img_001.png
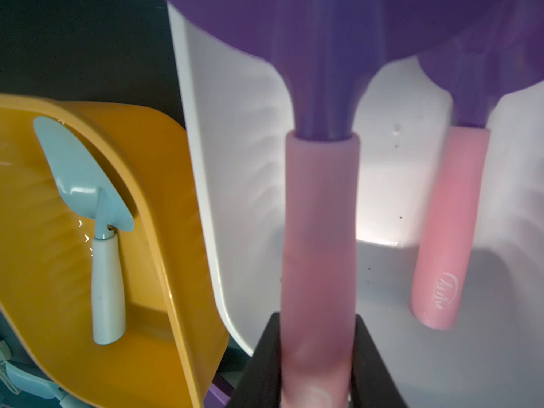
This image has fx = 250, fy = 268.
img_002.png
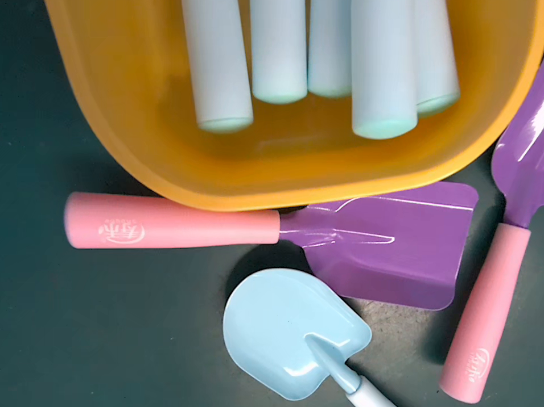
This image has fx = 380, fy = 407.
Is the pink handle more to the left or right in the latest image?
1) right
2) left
1) right
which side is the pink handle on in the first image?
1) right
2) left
1) right
